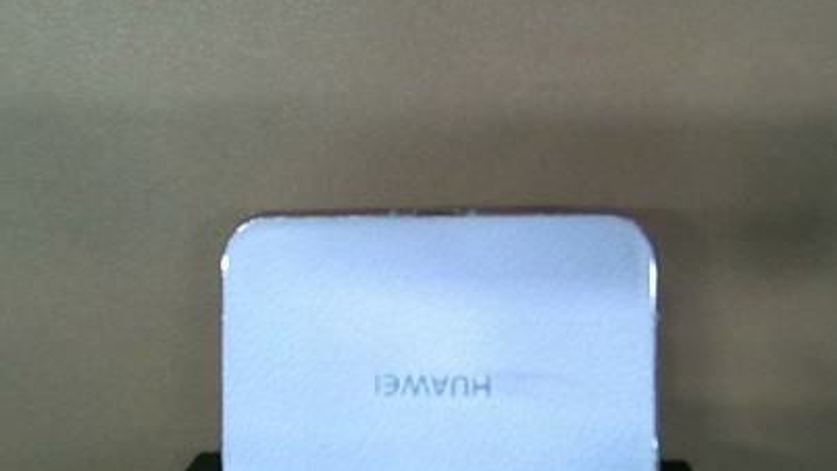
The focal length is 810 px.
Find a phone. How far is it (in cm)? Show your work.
Pixel: (442, 374)
Opposite edges: (223, 452), (656, 452)
Apparent span = 656 - 223 = 433 px
Real span ≈ 7.4 cm
Distance from the camera = focal length * real span / apparent span = 810 * 7.4 / 433 = 13.8 cm
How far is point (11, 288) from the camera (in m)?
0.160
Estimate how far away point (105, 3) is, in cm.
15.1
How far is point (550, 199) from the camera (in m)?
0.152
